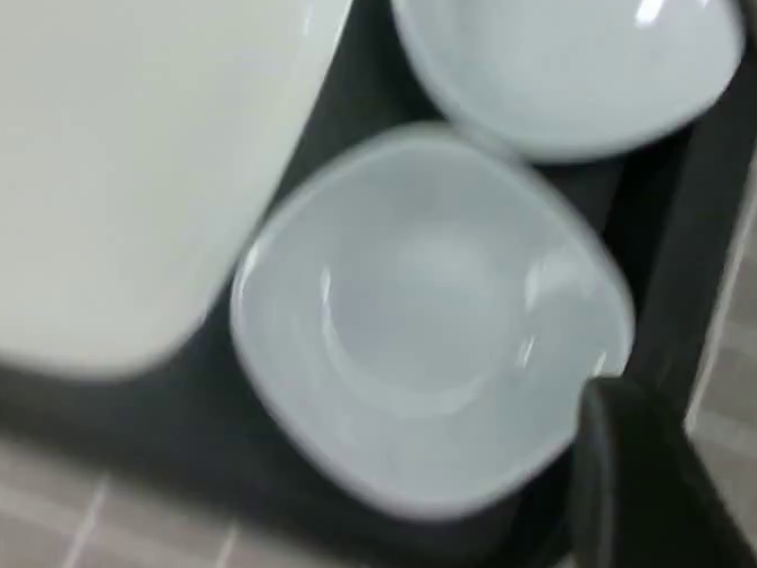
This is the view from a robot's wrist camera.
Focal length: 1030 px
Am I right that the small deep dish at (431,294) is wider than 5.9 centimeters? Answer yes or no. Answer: yes
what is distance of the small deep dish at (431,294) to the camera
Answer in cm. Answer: 37.3
